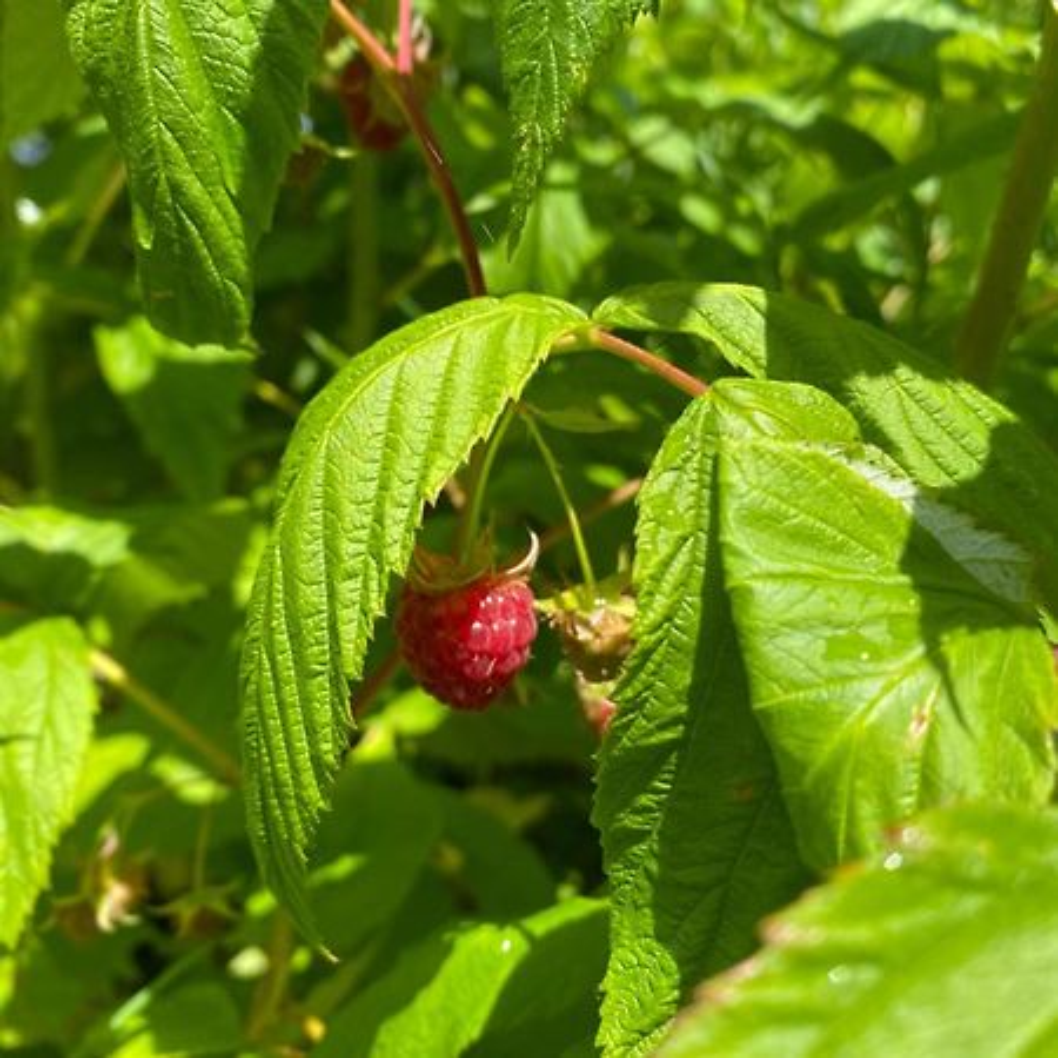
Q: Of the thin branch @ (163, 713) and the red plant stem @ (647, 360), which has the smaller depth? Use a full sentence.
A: The nearer to the camera, of the thin branch @ (163, 713) and the red plant stem @ (647, 360), is the red plant stem.
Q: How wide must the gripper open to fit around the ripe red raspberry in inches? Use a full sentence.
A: The real-world width of the ripe red raspberry is close to 0.7 inches.
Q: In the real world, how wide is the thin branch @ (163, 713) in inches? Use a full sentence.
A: The thin branch @ (163, 713) has a width of 0.1 inches.
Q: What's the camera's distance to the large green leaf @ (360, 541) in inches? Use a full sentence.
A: Measured from the camera, the large green leaf @ (360, 541) is 12.4 inches away.
